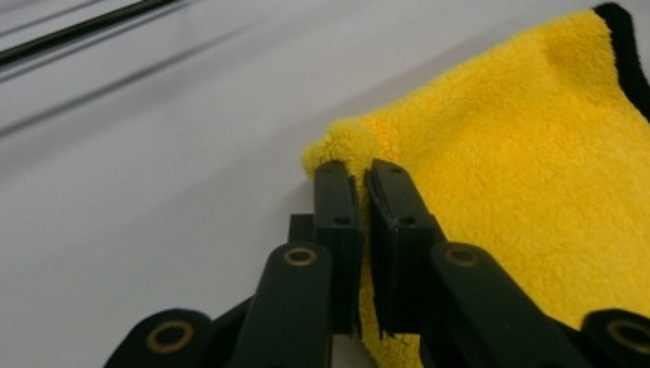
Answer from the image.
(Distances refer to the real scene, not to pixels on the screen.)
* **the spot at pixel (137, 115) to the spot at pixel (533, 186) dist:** 0.137 m.
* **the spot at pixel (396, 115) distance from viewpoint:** 0.116 m.
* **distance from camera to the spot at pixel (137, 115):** 0.136 m.
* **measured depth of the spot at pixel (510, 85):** 0.142 m.
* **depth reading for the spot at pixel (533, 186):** 0.135 m.
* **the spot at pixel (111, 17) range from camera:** 0.147 m.
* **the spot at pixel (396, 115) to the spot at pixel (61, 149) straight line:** 0.107 m.
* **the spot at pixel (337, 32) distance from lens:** 0.167 m.
